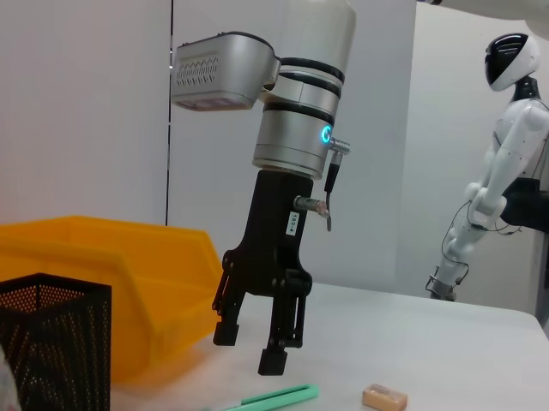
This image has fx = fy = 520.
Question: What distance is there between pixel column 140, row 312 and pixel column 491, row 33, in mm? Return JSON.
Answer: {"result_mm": 2339}

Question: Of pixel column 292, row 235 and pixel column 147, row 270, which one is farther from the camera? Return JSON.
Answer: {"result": "pixel column 147, row 270"}

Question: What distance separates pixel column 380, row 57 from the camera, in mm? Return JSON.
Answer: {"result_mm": 798}

